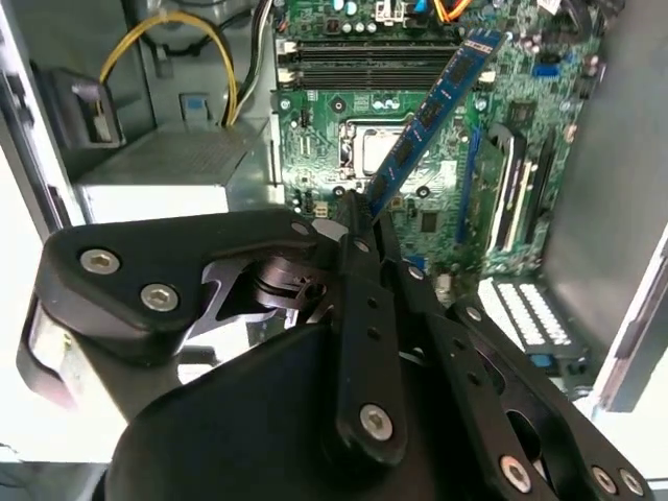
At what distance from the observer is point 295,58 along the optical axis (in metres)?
0.304

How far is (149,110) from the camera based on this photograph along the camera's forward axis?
13.52 inches

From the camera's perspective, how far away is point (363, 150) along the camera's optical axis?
0.345m

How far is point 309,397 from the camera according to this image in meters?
0.072

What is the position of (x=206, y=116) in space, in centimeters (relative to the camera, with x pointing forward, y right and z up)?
(34.9, -10.7, 11.1)

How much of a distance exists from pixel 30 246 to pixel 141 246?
181 mm

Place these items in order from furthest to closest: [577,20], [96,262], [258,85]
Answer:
[258,85]
[577,20]
[96,262]

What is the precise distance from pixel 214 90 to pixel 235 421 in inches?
12.91

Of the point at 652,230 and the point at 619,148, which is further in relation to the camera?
the point at 619,148

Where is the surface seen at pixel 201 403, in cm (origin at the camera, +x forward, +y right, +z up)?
(6.3, -2.0, -2.4)

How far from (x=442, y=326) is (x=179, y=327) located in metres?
0.061

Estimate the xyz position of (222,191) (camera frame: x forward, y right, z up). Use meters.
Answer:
(0.220, -0.058, 0.030)

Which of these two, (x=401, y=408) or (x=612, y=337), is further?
(x=612, y=337)

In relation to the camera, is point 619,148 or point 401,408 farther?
point 619,148

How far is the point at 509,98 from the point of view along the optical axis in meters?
0.324

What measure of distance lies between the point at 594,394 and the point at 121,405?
1.003 feet

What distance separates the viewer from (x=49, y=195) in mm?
213

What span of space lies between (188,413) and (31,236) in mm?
208

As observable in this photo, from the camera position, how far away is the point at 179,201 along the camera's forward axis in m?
0.223

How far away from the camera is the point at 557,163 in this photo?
1.144ft

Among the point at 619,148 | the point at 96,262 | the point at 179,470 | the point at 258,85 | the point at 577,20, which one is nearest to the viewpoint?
the point at 179,470

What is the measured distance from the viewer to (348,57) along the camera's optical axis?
309 mm

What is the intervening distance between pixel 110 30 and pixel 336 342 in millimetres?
300
